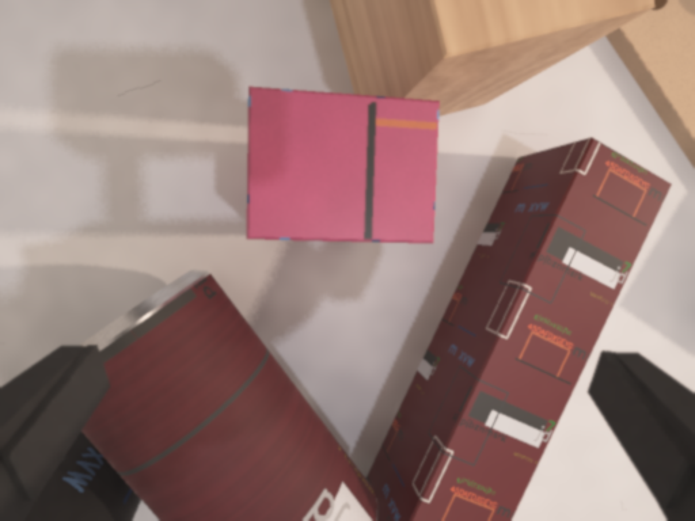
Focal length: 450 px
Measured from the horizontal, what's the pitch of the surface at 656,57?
~0 deg

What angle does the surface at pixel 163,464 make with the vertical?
~76 deg

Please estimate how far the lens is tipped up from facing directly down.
~10 deg

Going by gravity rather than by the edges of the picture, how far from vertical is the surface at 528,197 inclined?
~0 deg

